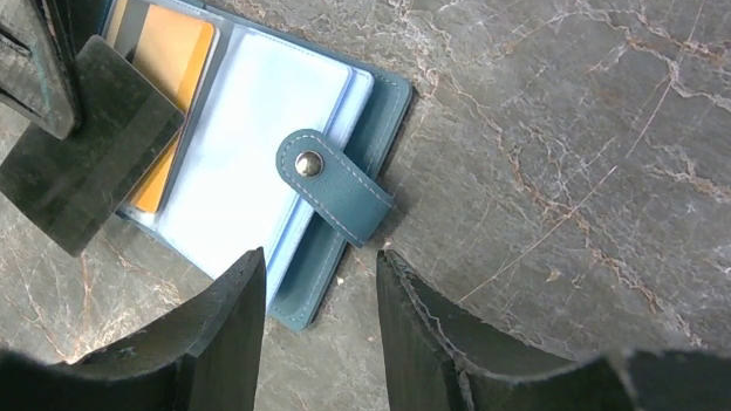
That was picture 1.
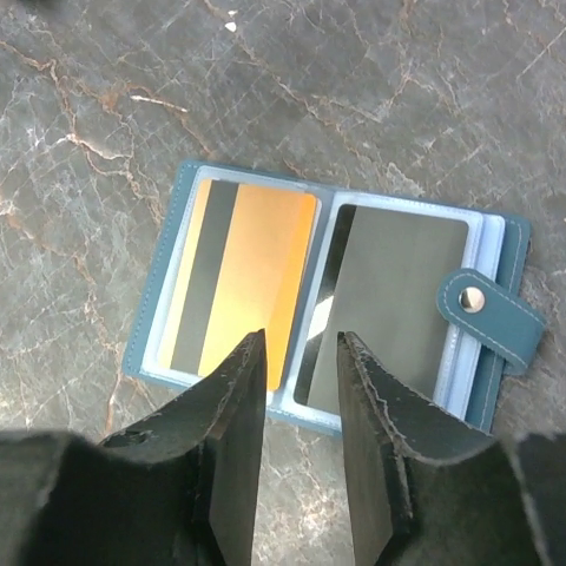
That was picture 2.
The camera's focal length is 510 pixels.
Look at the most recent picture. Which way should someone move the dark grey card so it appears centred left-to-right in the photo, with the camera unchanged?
left
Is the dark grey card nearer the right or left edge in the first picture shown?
left
